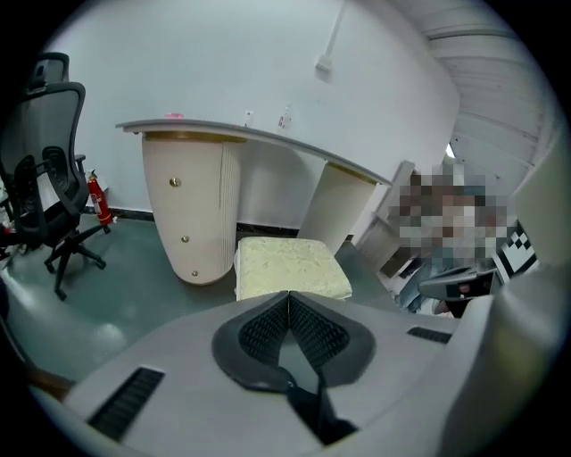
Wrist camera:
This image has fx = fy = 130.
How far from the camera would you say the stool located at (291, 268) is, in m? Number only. 0.379
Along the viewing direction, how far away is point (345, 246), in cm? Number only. 135.5
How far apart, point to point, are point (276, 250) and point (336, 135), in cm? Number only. 85.6
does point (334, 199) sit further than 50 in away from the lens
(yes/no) No.
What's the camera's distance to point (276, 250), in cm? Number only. 42.4
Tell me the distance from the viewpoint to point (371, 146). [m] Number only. 0.845
